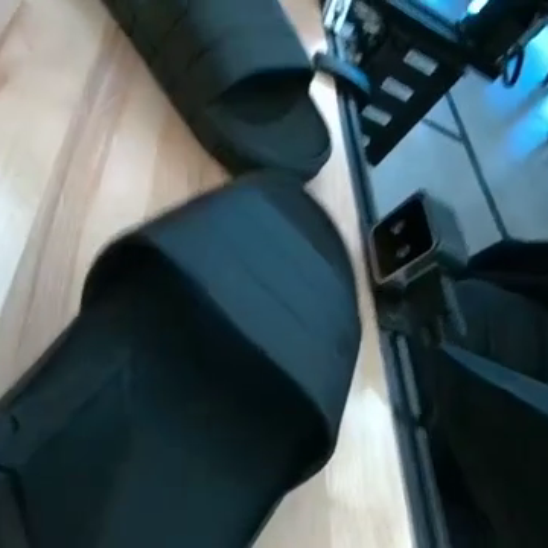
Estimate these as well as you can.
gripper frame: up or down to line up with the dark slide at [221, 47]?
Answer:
up
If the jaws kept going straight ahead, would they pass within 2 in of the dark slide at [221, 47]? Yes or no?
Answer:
no
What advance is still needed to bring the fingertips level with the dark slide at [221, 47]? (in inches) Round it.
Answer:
9 in
